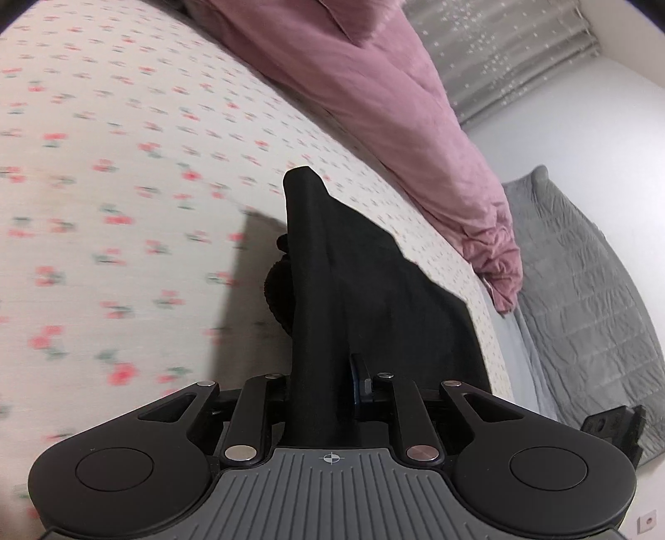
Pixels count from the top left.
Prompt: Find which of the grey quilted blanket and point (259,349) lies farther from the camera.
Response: grey quilted blanket

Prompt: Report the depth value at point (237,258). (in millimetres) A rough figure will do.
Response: 197

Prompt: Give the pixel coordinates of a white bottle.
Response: not found

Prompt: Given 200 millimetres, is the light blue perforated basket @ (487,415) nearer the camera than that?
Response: no light blue perforated basket in this image

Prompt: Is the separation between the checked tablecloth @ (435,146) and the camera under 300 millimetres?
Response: not found

